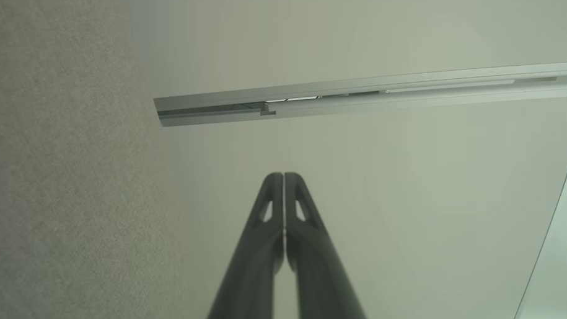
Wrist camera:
Tell me the distance between the camera and pixel (559,233). (Unit: millimetres) A rough figure will do.
824 mm.
Estimate the distance from the camera to pixel (494,251). (Unit: millimetres) A rough figure will do.
854 mm.
Depth estimate for pixel (326,132), please. (Unit: millimetres) A rough figure will do.
720 mm.
Say how far pixel (440,45) is from pixel (87,242). (Unit: millimetres) A rough figure will do.
701 mm.
How big is the depth gap between pixel (185,44) and pixel (87,242) in millimetres? A rough figure will do.
405 mm.
Camera distance of pixel (440,45) in millimetres? A rough figure will do.
630 mm.
From the camera, how far is pixel (55,222) in millimetres? A rough figure will do.
186 mm.
